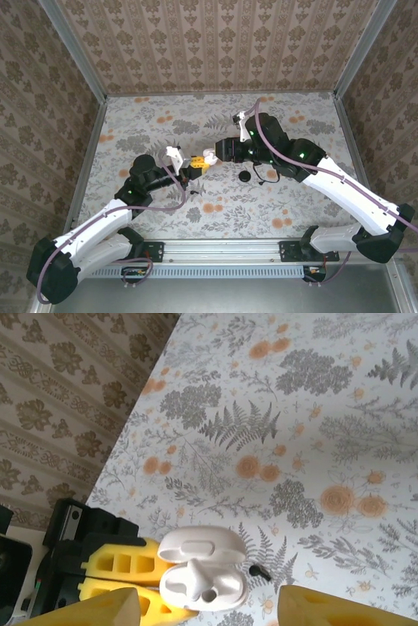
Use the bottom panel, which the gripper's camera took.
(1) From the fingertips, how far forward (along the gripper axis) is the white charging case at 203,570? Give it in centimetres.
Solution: 3.7 centimetres.
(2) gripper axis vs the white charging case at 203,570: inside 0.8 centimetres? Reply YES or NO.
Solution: NO.
